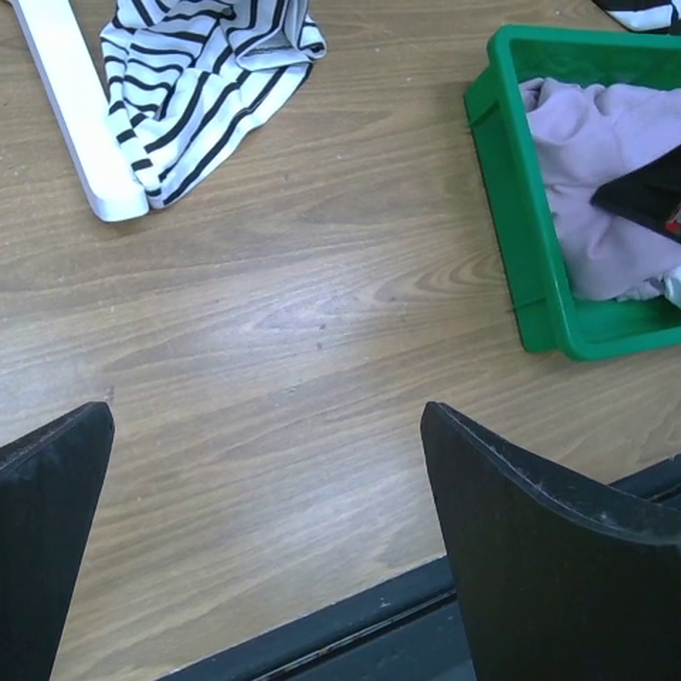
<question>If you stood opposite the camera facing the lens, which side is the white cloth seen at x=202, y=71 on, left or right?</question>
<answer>Right</answer>
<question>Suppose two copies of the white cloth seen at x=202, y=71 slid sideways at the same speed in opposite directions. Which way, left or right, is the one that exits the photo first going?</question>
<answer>Left</answer>
